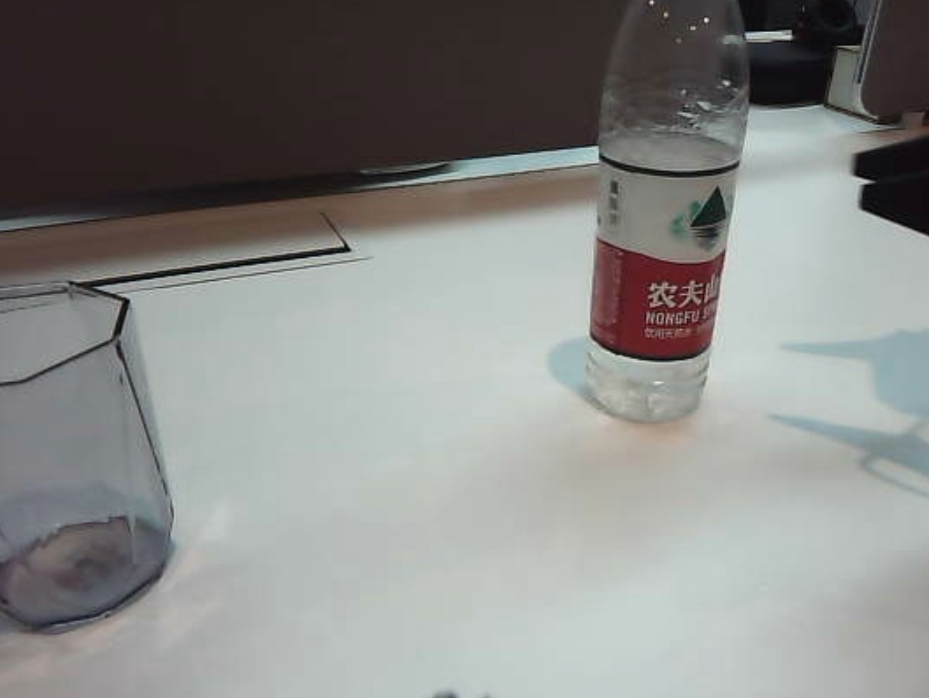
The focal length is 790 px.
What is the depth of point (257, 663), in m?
0.276
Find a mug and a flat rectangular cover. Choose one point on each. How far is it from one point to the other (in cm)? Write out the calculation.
Mug: at (55, 465), depth ≈ 25.2 cm
Flat rectangular cover: at (195, 254), depth ≈ 58.1 cm
Offset across the image ≈ 16.4 cm
Depth offset = 58.1 - 25.2 = 32.9 cm
Straight-line distance = √(offset across the image² + depth offset²) = √(16.4² + 32.9²) = 36.8 cm
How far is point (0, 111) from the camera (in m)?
0.561
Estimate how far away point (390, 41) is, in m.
0.641
